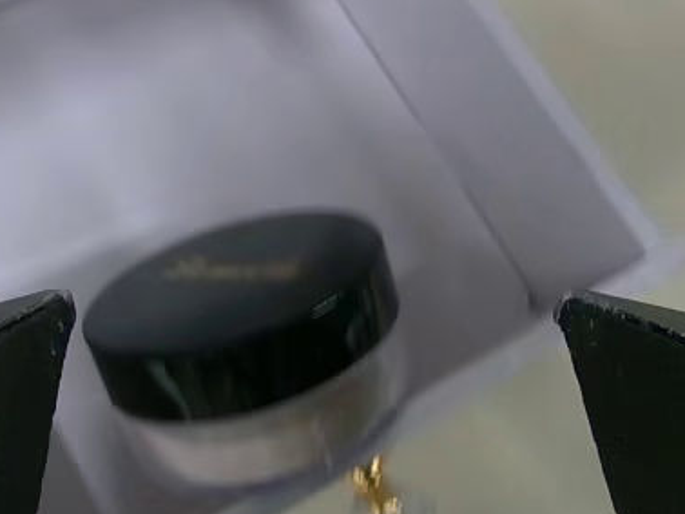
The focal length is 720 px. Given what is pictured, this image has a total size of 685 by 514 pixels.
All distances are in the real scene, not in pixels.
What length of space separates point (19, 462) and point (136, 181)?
10.8 centimetres

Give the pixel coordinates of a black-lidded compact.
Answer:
[236,314]

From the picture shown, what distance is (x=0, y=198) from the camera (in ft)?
0.528

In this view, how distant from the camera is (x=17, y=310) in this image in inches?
3.26

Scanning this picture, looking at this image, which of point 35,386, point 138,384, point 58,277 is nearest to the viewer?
point 35,386

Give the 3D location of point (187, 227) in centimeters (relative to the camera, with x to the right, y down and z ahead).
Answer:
(-3.8, -0.7, 17.2)

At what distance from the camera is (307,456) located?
108 millimetres

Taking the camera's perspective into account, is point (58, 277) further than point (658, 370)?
Yes

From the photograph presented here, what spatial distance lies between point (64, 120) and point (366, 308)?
0.107 m

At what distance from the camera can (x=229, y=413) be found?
10.2cm

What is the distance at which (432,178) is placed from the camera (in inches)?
7.31

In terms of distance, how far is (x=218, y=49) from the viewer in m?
0.193

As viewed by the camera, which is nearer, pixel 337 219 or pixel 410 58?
pixel 337 219

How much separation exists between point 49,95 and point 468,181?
0.354ft

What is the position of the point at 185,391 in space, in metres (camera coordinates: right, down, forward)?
(-0.023, 0.020, 0.102)

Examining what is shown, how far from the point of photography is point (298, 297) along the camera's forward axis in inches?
4.17

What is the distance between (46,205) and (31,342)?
0.093m

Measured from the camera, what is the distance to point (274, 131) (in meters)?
0.188
